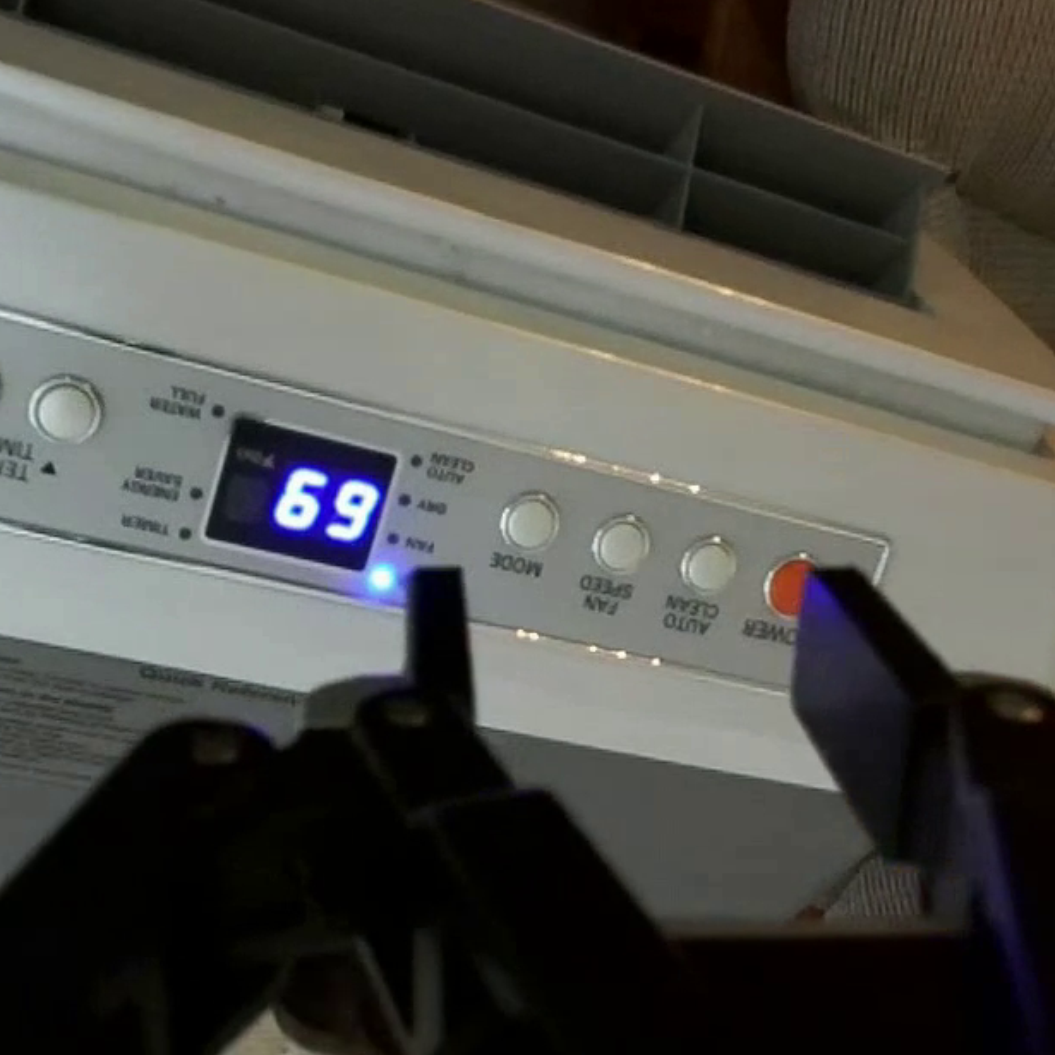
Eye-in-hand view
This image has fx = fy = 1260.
* **the blue display at (304, 486) grip opening:** 4.0 centimeters
